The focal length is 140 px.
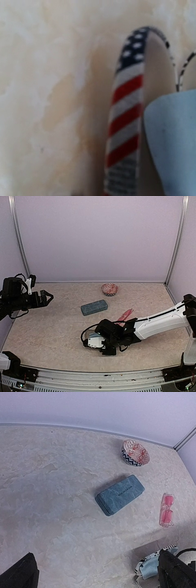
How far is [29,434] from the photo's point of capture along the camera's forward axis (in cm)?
41.9

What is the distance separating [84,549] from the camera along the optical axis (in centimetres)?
31.6

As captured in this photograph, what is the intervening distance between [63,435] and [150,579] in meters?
0.526

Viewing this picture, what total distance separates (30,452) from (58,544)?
0.275 meters

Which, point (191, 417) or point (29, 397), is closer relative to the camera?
point (29, 397)

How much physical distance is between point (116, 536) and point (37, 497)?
223 mm

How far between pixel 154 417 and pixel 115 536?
57.0 centimetres

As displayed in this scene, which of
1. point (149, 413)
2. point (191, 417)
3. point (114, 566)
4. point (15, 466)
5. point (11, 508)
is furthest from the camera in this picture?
point (191, 417)

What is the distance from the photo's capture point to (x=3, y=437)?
1.215 feet

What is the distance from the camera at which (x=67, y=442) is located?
0.467 metres

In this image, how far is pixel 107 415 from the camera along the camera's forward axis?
538 millimetres

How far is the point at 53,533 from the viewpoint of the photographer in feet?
1.005

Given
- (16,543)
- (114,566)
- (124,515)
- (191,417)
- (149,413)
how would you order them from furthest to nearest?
1. (191,417)
2. (149,413)
3. (124,515)
4. (114,566)
5. (16,543)

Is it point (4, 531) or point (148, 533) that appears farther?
point (148, 533)

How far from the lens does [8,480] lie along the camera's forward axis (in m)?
0.320

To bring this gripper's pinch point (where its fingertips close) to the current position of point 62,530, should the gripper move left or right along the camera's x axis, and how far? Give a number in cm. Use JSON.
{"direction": "left", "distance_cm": 8.2}

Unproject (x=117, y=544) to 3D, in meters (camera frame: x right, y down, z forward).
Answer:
(0.052, 0.140, 0.355)

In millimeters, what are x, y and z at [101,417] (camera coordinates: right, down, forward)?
(15, -297, 542)

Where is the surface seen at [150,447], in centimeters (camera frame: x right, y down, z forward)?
(26.8, -21.8, 68.3)

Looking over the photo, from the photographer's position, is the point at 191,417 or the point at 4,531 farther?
the point at 191,417

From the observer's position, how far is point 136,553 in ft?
1.183

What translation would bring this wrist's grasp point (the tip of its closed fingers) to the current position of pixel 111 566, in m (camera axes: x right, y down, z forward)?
(0.033, 0.135, 0.224)

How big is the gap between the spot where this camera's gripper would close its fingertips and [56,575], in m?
0.230

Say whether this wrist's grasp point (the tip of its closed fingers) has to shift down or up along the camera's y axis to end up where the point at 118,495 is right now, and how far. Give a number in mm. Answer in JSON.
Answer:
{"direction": "up", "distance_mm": 36}

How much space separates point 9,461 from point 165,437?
31.66 inches

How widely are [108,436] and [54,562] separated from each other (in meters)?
0.502

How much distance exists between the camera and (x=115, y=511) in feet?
1.190
